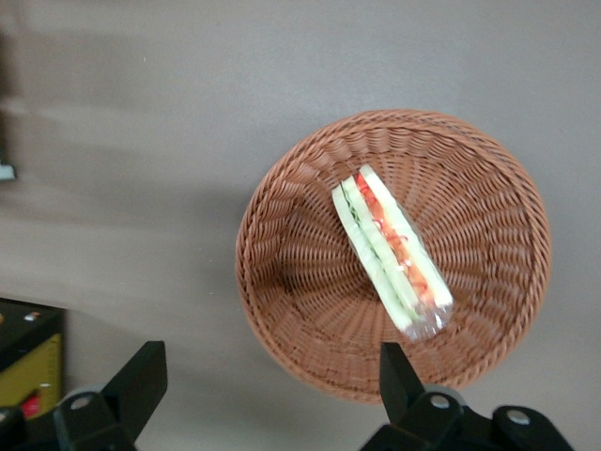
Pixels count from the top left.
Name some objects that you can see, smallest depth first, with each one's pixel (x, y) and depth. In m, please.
- wrapped sandwich: [413, 292]; 0.276 m
- black and yellow box: [31, 335]; 0.374 m
- brown wicker basket: [307, 298]; 0.400 m

